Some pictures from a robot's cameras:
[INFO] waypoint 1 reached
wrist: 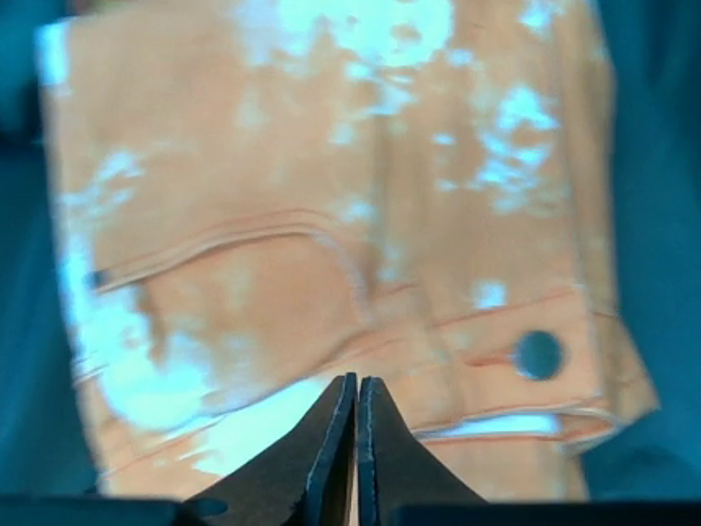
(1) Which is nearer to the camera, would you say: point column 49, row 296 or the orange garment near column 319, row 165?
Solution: the orange garment near column 319, row 165
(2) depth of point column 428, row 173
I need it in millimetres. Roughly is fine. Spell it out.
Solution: two hundred fifty-three millimetres
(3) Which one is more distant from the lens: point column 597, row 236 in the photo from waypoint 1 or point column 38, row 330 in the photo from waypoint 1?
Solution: point column 38, row 330 in the photo from waypoint 1
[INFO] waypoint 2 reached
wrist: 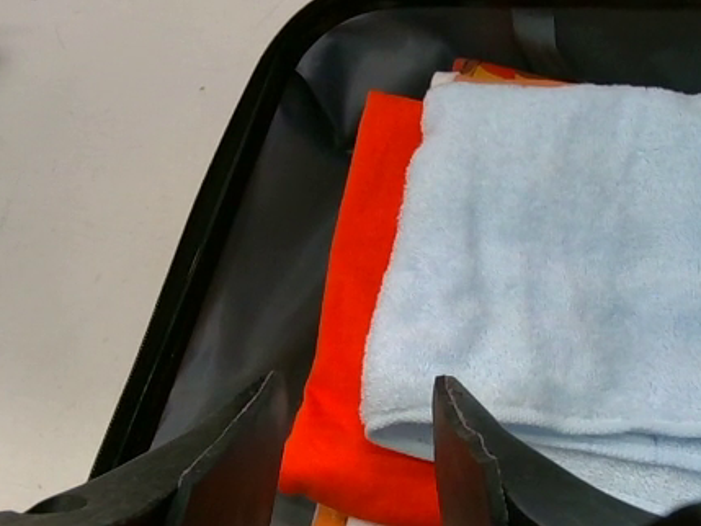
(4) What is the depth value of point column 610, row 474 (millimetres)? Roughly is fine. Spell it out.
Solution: two hundred thirteen millimetres
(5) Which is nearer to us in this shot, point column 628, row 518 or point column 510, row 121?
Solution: point column 628, row 518
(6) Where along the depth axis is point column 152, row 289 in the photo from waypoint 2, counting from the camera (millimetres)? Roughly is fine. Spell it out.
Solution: four hundred sixty-four millimetres
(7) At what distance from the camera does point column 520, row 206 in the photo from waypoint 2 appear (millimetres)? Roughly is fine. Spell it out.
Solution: two hundred fifty-five millimetres
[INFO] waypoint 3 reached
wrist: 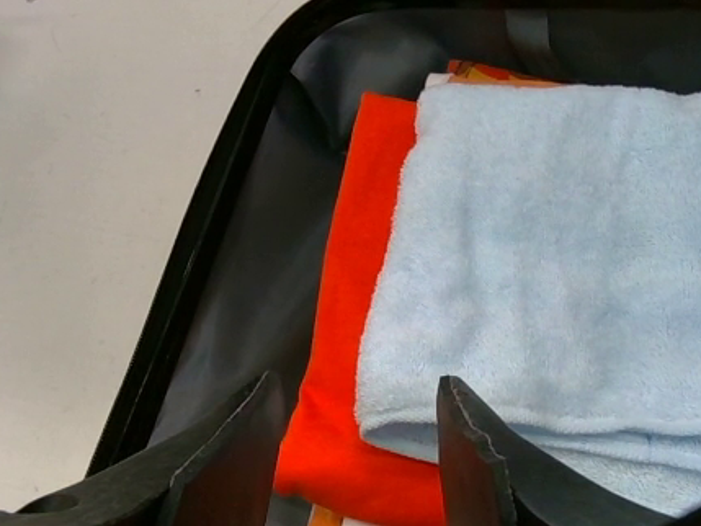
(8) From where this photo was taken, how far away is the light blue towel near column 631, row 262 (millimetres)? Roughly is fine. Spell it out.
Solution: two hundred forty-two millimetres
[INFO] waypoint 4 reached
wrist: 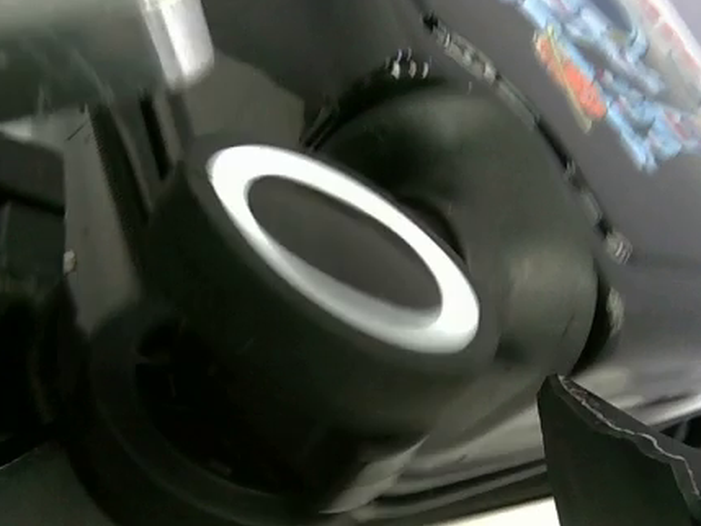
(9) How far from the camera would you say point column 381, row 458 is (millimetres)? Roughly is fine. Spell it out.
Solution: ninety-two millimetres
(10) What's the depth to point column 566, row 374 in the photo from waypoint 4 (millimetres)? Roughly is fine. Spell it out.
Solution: one hundred sixty-eight millimetres
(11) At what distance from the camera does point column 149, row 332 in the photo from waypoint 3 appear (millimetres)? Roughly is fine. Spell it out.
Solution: three hundred five millimetres
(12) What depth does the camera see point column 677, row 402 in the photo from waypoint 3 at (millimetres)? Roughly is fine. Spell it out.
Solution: two hundred thirteen millimetres
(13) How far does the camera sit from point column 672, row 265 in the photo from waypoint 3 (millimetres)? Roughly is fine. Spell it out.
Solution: two hundred thirty-seven millimetres
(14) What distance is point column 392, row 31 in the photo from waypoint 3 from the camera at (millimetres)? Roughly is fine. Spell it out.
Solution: three hundred eighty-five millimetres
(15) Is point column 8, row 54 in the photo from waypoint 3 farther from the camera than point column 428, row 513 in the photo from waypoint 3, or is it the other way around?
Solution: point column 8, row 54 in the photo from waypoint 3
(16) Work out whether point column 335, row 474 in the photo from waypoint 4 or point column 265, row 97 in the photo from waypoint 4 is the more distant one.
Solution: point column 265, row 97 in the photo from waypoint 4
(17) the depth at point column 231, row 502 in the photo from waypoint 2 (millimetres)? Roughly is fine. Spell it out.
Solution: ninety-six millimetres
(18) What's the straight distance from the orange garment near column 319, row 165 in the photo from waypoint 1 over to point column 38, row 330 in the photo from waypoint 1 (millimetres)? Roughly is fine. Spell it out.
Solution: one hundred seventy-five millimetres
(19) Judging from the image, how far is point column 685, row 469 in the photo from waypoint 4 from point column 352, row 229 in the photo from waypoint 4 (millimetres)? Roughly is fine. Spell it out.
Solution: sixty-one millimetres
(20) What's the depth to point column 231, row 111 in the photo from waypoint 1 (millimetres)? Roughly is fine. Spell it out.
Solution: two hundred eighty-three millimetres
